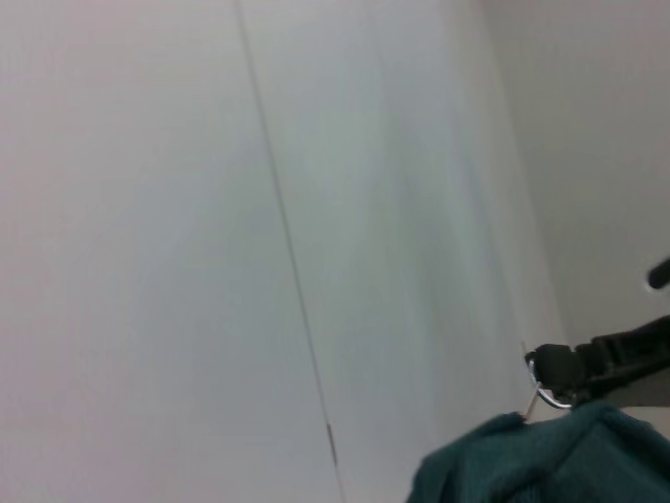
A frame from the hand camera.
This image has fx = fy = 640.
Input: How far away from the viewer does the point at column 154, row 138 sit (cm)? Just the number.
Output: 59.6
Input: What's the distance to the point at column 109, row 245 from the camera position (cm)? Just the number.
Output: 52.7
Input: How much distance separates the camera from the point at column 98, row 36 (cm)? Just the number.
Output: 56.9
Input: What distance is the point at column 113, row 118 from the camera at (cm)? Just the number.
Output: 56.2
